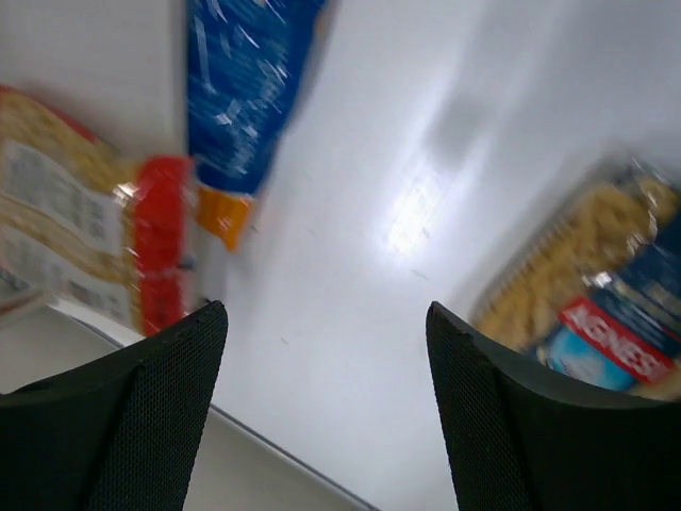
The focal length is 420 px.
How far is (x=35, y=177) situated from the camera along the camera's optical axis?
32.9 centimetres

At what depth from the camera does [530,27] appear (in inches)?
10.52

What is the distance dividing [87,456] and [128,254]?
0.258m

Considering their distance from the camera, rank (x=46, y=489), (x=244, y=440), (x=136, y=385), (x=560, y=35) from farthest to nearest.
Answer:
(x=244, y=440) > (x=560, y=35) > (x=136, y=385) > (x=46, y=489)

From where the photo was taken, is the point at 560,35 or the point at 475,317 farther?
the point at 475,317

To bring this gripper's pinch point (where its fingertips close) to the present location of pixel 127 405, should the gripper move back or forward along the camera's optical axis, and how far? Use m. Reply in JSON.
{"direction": "back", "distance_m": 0.068}

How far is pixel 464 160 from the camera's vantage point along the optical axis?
1.027ft

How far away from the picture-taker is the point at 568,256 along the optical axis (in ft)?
0.868

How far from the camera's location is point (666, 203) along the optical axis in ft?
0.772

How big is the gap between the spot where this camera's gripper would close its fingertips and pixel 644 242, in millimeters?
200

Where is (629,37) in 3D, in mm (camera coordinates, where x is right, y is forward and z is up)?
(176, 251, 135)

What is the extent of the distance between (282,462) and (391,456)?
170 mm

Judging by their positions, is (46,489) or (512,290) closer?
(46,489)

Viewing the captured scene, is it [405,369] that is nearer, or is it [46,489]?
[46,489]

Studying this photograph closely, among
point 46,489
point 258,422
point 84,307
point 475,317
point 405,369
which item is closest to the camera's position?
point 46,489

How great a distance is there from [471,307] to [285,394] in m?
0.244

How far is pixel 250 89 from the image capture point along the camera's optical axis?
31.3 cm

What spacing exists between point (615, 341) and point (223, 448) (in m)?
0.516

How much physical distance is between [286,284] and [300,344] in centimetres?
7.0

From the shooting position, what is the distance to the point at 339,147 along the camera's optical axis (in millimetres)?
345

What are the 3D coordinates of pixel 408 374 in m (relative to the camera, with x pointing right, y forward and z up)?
(0.065, 0.405, -0.111)

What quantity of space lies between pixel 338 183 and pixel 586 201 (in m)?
0.186

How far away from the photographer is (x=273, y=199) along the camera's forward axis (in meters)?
0.387

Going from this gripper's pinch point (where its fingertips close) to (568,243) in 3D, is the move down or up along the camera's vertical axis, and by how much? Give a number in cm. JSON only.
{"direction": "up", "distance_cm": 2.7}

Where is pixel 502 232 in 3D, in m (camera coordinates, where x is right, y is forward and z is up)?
(0.125, 0.322, 0.021)

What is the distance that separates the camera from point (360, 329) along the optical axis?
406 millimetres

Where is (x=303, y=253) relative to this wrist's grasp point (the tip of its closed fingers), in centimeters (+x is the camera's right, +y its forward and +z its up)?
(-2.9, 24.8, 2.2)
